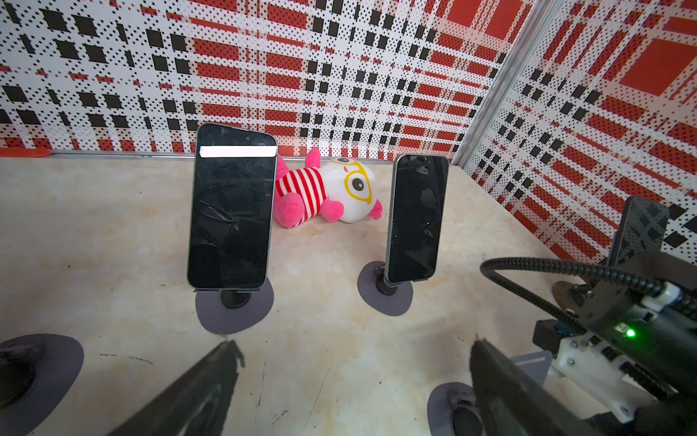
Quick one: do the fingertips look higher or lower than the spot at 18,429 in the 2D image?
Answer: In the 2D image, the fingertips appear higher than the spot at 18,429.
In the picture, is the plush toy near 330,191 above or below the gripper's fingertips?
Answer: In the picture, the plush toy near 330,191 is above the gripper's fingertips.
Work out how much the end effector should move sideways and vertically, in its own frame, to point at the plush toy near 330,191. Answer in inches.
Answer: It's 1.3in left and 2.2in down.
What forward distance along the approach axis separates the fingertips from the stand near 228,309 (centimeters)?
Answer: Roughly 14.8cm.
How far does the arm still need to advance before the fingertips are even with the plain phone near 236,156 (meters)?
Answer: Around 0.172m forward.
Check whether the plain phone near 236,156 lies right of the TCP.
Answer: No.
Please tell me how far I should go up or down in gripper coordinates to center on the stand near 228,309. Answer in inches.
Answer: It's 5.1in down.
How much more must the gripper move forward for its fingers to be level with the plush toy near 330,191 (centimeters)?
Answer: Approximately 30.5cm.
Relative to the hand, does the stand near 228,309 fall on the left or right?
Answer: Left, as far as I can tell.
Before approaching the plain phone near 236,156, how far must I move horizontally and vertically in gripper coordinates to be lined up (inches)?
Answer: Shift 4.3in left and 1.2in up.
